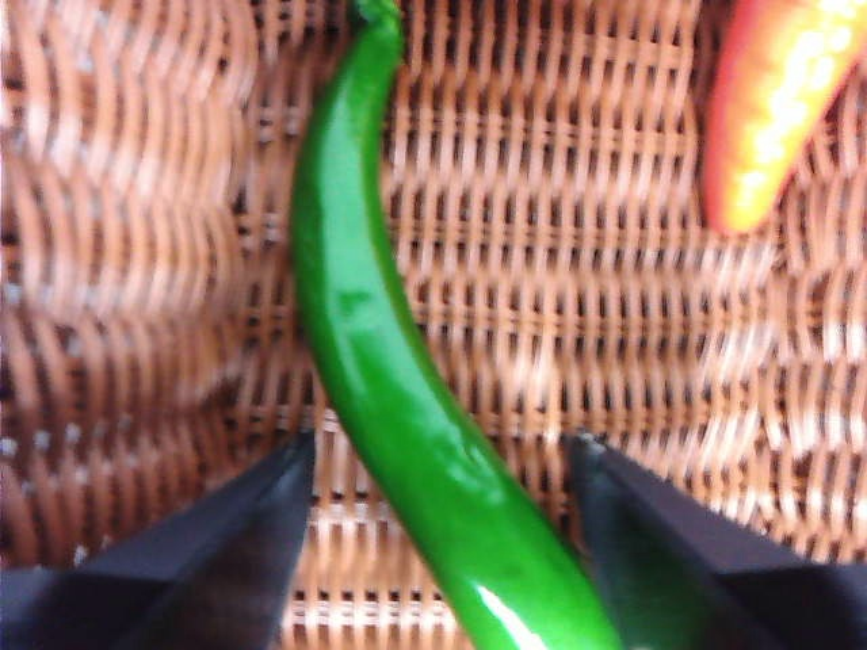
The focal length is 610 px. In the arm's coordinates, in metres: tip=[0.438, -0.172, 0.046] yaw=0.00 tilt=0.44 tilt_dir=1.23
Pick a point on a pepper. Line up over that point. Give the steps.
Pepper: at (393, 406)
Where the gripper would land: (448, 473)
Error right in the image ≈ -0.012 m
Error up in the image ≈ 0.014 m
Image right, in the arm's axes = (cos(yaw), sin(yaw)) = (cos(0.00), sin(0.00)) = (1.000, 0.000)
Image up, in the arm's axes = (-sin(yaw), cos(yaw)) = (0.000, 1.000)
Move = error right × image right + error up × image up = -0.012 × (1.000, 0.000) + 0.014 × (0.000, 1.000) = (-0.012, 0.014) m
New position = tip + move = (0.438, -0.172) + (-0.012, 0.014) = (0.426, -0.158) m
Length of the move = √((-0.012)² + 0.014²) = 0.018 m
Lined up already (within 0.02 m)? 0.018 < 0.02, so yes
